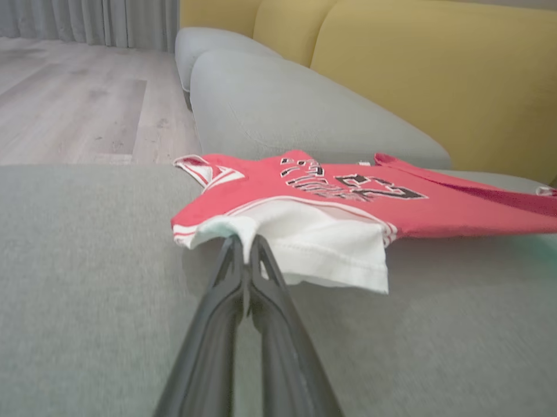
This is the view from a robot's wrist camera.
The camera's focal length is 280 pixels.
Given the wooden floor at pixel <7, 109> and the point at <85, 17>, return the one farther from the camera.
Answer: The point at <85, 17> sits farther back.
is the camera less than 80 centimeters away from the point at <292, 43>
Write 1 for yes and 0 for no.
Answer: 0
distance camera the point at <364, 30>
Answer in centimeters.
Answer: 116.9 centimeters, roughly.
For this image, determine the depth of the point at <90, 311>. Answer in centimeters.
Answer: About 15.8 centimeters from the camera.
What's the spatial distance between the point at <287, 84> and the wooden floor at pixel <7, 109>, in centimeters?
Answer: Looks like 132.6 centimeters.
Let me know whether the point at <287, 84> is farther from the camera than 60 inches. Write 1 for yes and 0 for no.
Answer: 0
